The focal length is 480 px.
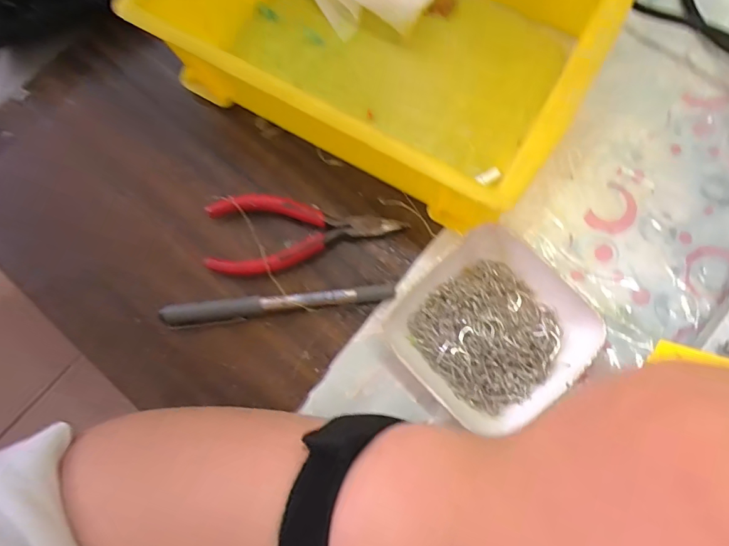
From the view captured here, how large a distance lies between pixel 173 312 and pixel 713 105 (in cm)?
36.6

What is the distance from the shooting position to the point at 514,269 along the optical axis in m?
0.275

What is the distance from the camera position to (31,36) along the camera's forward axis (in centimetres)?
34.3

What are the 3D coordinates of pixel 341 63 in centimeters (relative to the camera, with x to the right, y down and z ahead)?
(-1.5, -14.3, 32.3)

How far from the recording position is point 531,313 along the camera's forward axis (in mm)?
270

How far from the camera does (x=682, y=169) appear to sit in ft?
0.940

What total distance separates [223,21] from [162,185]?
11.5cm

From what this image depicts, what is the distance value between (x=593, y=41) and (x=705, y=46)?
130 millimetres

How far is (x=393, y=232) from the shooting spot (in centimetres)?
30.0

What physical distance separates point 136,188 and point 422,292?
0.206 m

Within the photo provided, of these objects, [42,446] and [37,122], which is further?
[37,122]

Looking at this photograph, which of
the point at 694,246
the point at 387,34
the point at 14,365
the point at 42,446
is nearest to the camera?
the point at 42,446

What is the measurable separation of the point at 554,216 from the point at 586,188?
0.095 feet

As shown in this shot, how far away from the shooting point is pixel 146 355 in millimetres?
296

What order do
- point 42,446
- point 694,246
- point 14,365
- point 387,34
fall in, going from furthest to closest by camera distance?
point 14,365 > point 387,34 > point 694,246 > point 42,446

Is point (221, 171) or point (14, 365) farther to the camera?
point (14, 365)

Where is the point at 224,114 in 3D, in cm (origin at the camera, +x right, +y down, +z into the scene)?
(-9.3, -10.7, 32.7)

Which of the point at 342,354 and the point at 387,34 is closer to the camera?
the point at 342,354

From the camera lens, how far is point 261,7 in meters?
0.334

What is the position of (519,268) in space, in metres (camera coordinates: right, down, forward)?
(0.092, -0.003, 0.273)

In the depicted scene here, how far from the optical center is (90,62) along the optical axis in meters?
0.344

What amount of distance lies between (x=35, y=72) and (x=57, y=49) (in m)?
0.022

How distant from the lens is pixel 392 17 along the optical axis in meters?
0.317
